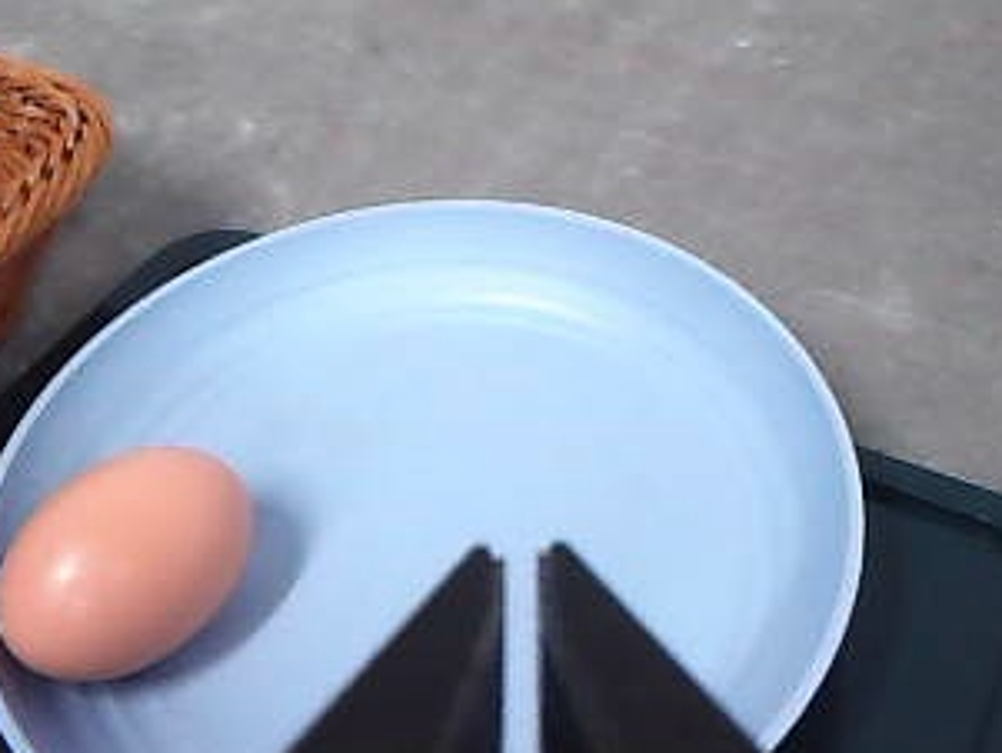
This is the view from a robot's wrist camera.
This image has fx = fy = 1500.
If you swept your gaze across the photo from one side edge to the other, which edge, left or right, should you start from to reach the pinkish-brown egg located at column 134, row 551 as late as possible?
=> Right.
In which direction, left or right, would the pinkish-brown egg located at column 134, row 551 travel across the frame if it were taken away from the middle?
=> Left.
